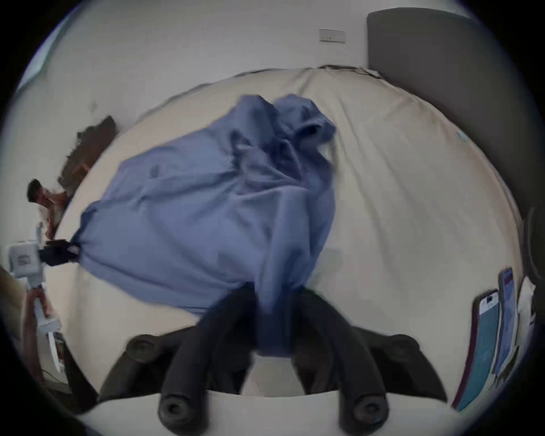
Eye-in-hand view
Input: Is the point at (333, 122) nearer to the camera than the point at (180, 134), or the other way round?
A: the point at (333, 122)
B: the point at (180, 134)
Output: A
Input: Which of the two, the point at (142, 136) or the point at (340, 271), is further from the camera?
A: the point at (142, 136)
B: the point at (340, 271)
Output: A
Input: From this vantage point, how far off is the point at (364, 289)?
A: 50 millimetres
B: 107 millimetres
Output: B
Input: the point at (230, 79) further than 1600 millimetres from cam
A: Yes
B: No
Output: B
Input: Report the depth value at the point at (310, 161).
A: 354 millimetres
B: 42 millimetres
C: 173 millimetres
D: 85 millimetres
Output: C
